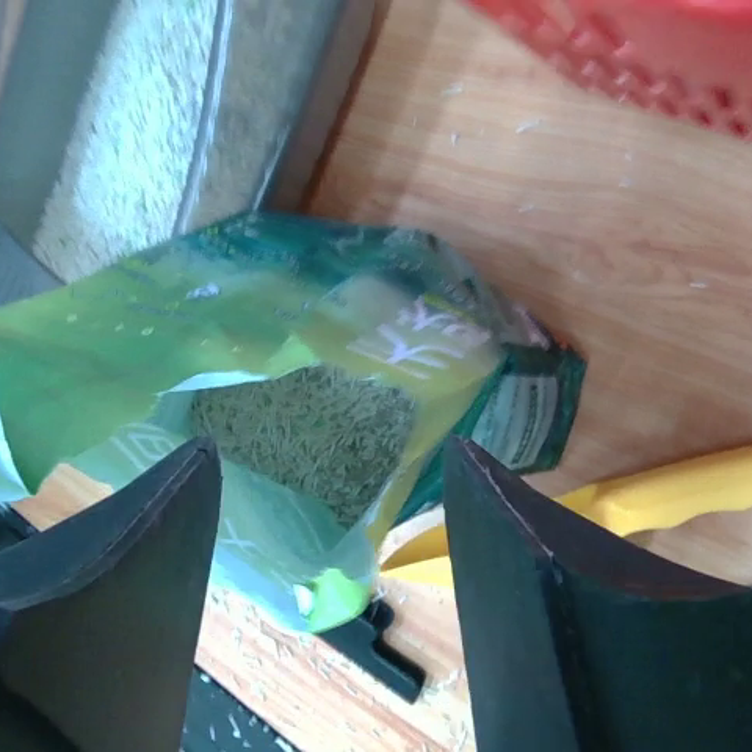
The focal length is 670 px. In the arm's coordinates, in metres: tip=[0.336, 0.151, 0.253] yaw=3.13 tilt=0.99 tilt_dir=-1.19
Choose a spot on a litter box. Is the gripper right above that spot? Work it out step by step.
Litter box: at (274, 63)
Spot straight below the gripper: (514, 413)
Offset right in the picture: about -0.116 m
Offset up in the picture: about 0.176 m
Picture right, in the arm's axes = (cos(yaw), sin(yaw)) = (cos(3.13), sin(3.13)) = (-1.000, 0.012)
Picture up, in the arm's axes = (-sin(yaw), cos(yaw)) = (-0.012, -1.000)
Move = offset right * picture right + offset up * picture up = -0.116 * (-1.000, 0.012) + 0.176 * (-0.012, -1.000) = (0.114, -0.177) m
New position = tip + move = (0.336, 0.151) + (0.114, -0.177) = (0.450, -0.026) m
Length of the move = sqrt(0.114^2 + (-0.177)^2) = 0.211 m
Lined up (within 0.02 m)? 0.211 >= 0.02, so no
